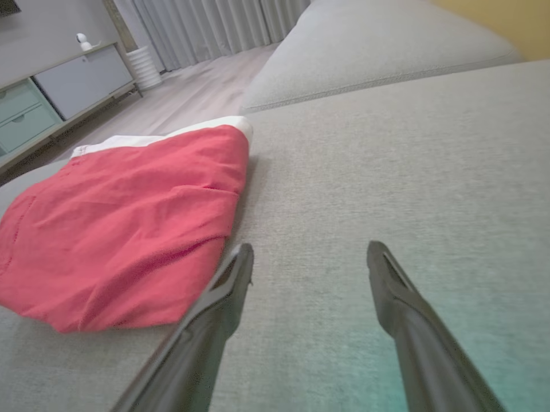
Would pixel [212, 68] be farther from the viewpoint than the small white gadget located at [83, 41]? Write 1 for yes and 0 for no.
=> 1
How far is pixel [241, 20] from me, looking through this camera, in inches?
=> 131.1 inches
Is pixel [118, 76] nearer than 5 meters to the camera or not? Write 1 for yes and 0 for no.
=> 1
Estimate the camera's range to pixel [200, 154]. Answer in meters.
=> 0.209 meters
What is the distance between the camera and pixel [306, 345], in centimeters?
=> 12.3 centimeters
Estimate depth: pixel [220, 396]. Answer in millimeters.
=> 120 millimeters
